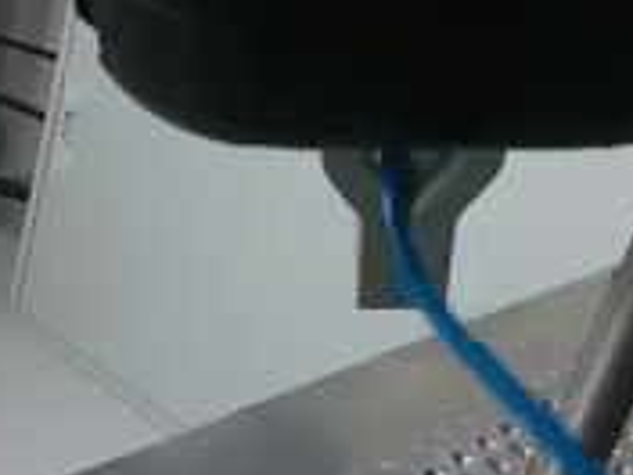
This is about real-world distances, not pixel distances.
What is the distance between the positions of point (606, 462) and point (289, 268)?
121.4 cm

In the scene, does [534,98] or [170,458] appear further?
[170,458]

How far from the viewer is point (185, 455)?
0.34 metres

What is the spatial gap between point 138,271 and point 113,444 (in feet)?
0.80

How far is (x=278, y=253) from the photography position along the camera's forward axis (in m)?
1.41

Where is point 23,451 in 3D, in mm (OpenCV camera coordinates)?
(-383, 280, 1435)

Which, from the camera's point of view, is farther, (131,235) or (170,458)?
(131,235)

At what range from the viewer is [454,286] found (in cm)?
126.5

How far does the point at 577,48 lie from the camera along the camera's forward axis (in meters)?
0.08

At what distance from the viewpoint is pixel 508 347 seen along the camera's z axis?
498mm

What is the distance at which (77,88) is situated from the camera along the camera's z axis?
1.59m

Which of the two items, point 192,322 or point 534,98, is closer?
point 534,98

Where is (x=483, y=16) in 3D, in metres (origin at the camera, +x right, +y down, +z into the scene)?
(0.012, -0.016, 0.079)

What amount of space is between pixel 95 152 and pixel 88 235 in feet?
0.41

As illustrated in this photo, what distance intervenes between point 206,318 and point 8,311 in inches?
16.92

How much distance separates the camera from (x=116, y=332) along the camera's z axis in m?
1.60

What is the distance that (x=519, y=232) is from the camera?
121.1 cm

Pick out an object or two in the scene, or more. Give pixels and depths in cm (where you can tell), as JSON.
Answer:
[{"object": "blue cable", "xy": [519, 408]}, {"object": "upright steel post", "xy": [609, 376], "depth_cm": 18.8}]
